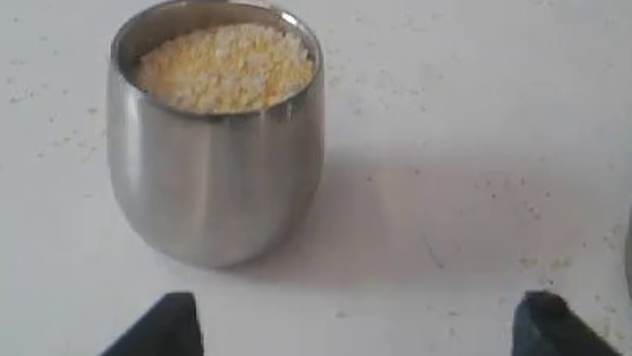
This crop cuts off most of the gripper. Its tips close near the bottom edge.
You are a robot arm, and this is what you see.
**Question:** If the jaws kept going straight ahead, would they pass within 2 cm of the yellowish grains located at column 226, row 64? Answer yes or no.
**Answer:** no

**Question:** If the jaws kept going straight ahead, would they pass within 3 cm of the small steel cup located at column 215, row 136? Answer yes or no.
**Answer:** no

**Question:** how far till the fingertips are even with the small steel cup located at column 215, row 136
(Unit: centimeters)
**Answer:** about 11.6 cm

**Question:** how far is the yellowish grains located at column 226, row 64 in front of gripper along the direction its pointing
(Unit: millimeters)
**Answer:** about 152 mm

